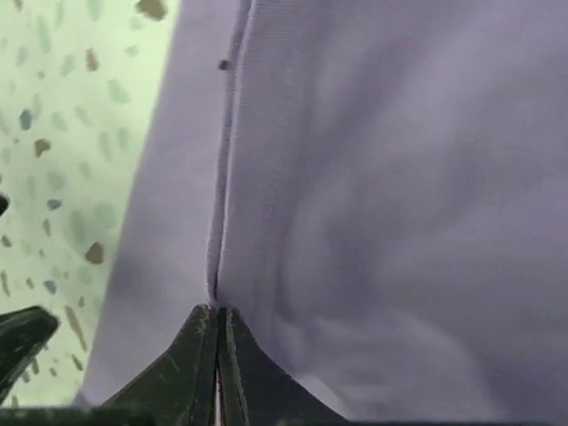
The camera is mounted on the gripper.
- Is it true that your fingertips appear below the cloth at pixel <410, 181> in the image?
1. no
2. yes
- 2
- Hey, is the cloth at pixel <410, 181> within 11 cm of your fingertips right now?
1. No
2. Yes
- 2
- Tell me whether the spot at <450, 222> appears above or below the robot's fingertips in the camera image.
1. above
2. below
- 1
